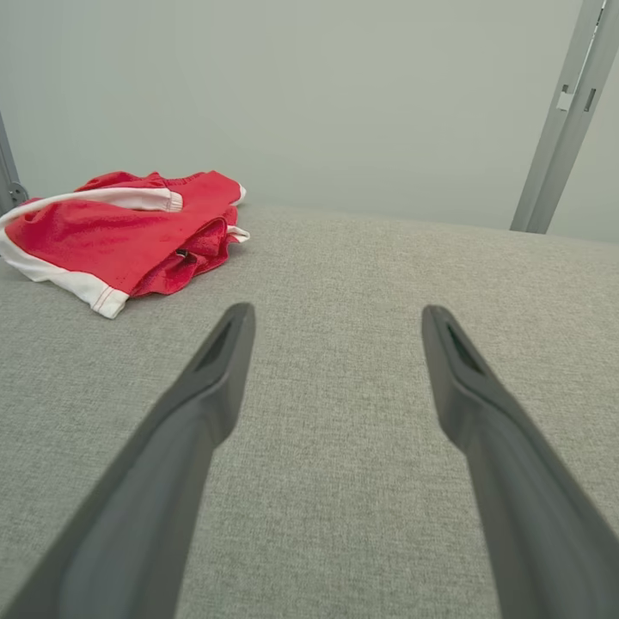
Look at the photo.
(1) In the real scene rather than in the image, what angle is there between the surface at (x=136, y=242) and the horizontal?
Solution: 16 degrees.
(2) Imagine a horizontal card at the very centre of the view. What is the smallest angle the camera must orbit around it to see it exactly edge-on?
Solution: 39 degrees.
